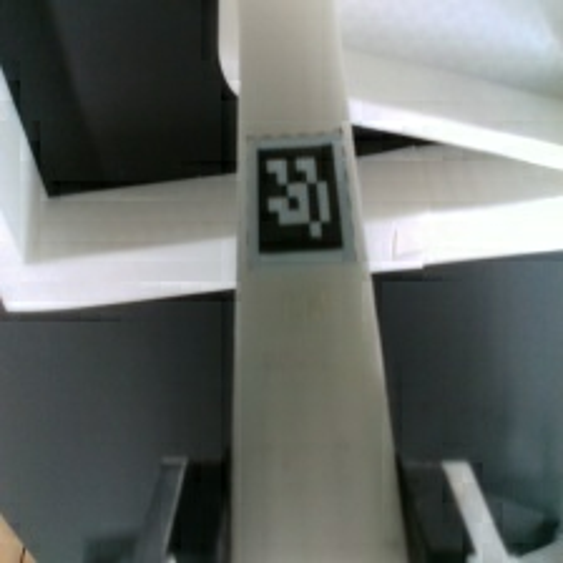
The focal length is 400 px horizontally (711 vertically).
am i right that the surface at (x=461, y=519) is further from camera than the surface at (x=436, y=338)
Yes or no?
No.

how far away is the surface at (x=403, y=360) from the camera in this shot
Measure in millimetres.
281 millimeters.

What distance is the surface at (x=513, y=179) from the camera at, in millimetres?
193 millimeters.

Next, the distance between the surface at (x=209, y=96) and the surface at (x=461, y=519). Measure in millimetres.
162 millimeters.

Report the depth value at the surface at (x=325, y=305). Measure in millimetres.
84 millimeters.

